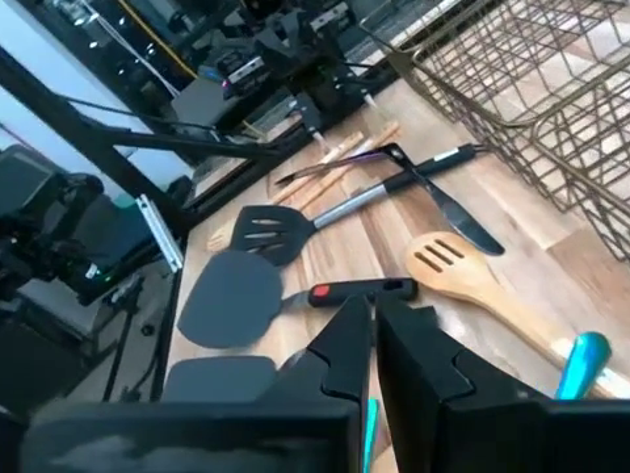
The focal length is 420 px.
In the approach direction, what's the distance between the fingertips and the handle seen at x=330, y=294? approx. 283 mm
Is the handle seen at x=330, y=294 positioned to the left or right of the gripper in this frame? left
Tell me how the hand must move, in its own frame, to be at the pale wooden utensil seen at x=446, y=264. right 92 mm; down 106 mm; forward 260 mm
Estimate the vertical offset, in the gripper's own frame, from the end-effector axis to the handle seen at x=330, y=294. down 150 mm
